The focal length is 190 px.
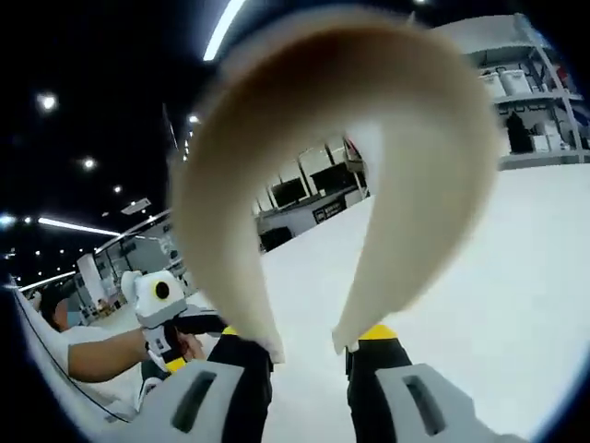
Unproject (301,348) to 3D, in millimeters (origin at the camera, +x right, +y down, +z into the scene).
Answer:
(-5, 150, 216)

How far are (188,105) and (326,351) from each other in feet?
10.827

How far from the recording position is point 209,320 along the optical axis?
0.220m

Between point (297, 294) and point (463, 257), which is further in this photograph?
point (297, 294)

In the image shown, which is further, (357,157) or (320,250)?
(357,157)

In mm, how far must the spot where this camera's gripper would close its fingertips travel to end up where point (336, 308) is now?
163

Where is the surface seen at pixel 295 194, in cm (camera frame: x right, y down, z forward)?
(-17.4, -60.3, 315.9)

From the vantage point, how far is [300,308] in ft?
1.015

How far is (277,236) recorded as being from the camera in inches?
107.49

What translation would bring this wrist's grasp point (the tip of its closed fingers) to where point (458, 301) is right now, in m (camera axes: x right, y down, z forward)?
(0.174, 0.030, 0.043)

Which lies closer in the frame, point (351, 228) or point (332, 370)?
point (332, 370)

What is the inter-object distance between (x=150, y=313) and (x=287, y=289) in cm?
28.0

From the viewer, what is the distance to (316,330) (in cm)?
24.0

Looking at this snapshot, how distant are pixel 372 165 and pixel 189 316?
2.774 m

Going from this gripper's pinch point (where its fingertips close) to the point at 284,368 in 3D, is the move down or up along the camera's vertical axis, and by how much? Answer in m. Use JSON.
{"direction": "down", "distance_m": 0.108}

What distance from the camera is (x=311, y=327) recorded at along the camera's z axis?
0.829 feet

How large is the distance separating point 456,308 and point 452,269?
0.284 ft

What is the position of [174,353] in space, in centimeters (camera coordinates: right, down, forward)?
(-15.4, 14.4, 15.5)

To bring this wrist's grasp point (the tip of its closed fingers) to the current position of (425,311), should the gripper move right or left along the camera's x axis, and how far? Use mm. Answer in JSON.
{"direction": "right", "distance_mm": 133}

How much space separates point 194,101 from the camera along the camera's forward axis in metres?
2.067

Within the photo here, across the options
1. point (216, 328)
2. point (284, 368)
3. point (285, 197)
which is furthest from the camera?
point (285, 197)

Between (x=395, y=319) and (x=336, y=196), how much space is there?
2434 millimetres

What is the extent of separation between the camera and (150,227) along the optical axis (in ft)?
12.768

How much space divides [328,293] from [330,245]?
253 millimetres

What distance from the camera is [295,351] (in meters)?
0.213

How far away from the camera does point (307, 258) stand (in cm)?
54.2

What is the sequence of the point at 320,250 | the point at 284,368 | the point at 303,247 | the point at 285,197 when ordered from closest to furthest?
the point at 284,368, the point at 320,250, the point at 303,247, the point at 285,197
